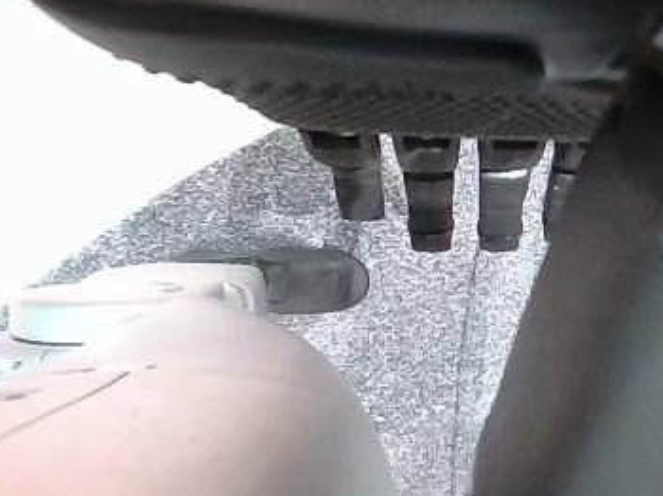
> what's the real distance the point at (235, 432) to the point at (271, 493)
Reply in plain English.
Somewhere around 0.024 m.
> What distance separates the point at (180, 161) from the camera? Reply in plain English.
Roughly 0.610 m.
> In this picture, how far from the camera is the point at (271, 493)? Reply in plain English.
Maybe 0.141 m.
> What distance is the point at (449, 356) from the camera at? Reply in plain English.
0.611 m.
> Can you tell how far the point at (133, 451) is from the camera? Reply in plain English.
Looks like 0.148 m.
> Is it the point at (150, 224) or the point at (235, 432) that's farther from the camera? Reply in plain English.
The point at (150, 224), by depth.
